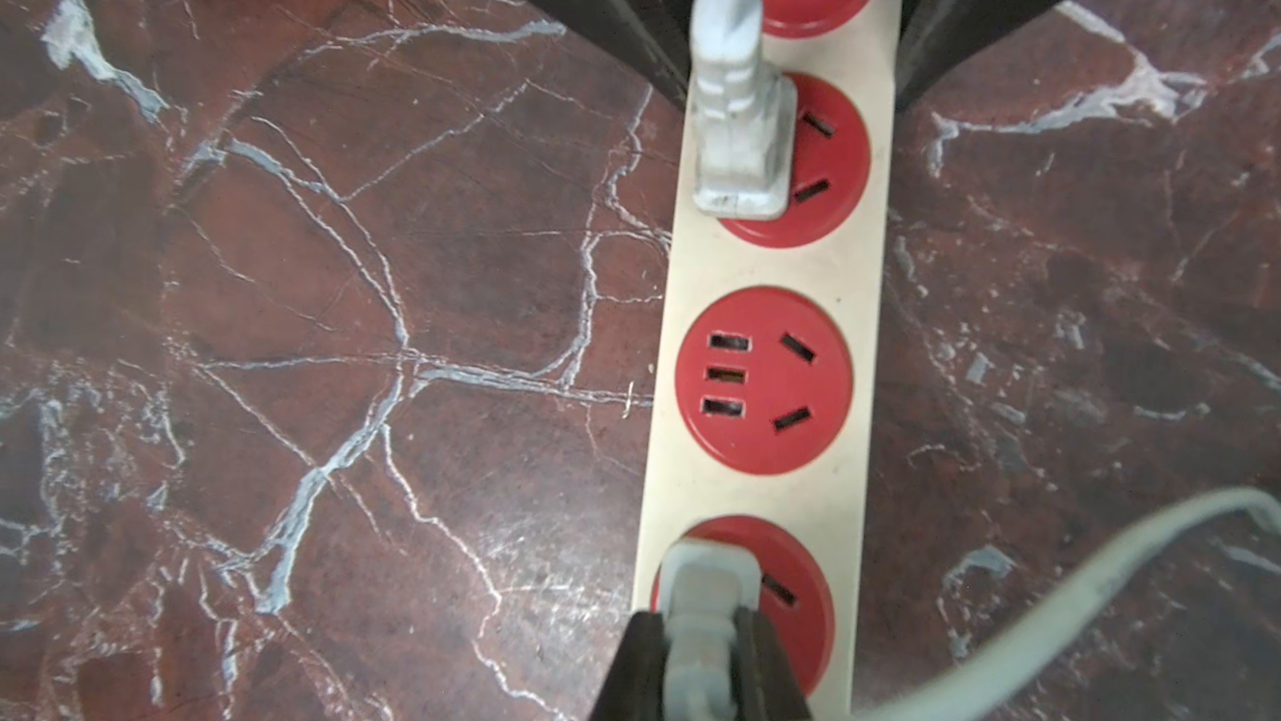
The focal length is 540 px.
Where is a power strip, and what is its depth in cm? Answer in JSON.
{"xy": [808, 500], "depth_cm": 10.8}
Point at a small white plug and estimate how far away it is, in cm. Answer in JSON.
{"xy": [739, 90], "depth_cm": 8.3}
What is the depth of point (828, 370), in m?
0.109
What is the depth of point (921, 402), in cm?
13.6
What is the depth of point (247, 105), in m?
0.180
